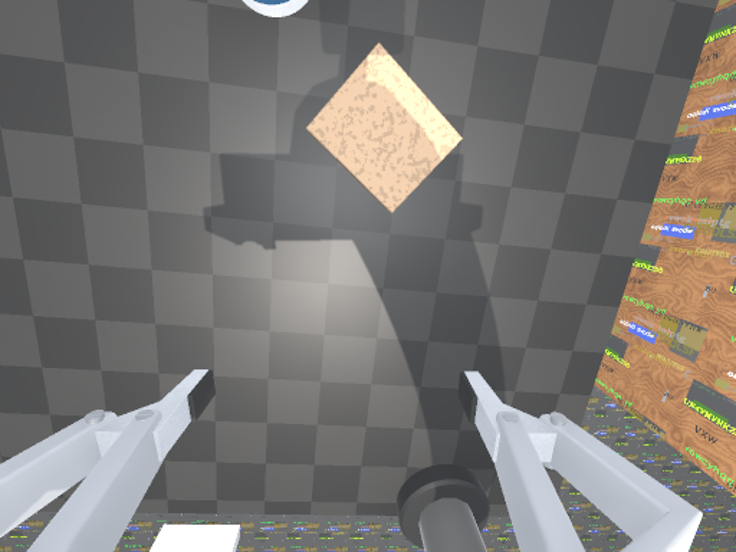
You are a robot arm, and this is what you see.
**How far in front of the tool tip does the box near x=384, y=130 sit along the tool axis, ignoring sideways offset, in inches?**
4.6 in

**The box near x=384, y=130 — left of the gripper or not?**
No

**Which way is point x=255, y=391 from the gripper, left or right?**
Left

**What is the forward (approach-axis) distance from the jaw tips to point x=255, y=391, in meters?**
0.131 m

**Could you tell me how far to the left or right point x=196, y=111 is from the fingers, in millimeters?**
104 mm to the left

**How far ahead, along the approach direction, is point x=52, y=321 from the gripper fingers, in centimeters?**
12.3 cm

